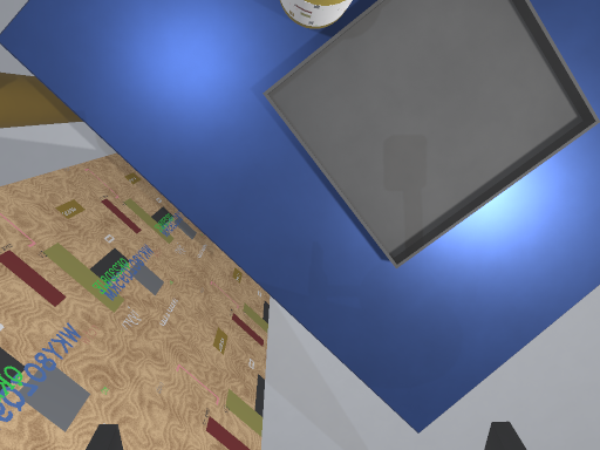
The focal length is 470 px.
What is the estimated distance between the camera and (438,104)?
446 mm

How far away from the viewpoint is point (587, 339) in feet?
5.055

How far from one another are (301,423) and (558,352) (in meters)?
0.872

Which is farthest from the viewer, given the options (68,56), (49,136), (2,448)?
(49,136)

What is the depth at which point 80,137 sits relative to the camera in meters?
1.324

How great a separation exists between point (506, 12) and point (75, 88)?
0.397 metres

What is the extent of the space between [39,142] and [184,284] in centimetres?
65.8

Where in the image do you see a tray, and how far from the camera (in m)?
[431,111], 0.448 m

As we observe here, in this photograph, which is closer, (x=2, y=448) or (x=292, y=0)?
(x=292, y=0)

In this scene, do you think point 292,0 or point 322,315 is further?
point 322,315

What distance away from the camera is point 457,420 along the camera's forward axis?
159.6 centimetres

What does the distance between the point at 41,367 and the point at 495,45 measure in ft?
1.989

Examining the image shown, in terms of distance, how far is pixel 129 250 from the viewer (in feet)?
3.146

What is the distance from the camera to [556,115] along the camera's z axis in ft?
1.486

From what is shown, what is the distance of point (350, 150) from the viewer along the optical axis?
0.454 meters

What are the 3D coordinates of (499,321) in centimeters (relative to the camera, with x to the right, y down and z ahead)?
(21.3, 10.3, 50.7)

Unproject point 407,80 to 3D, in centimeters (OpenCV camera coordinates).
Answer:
(9.9, -13.4, 44.0)

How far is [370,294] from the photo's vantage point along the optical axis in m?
0.494
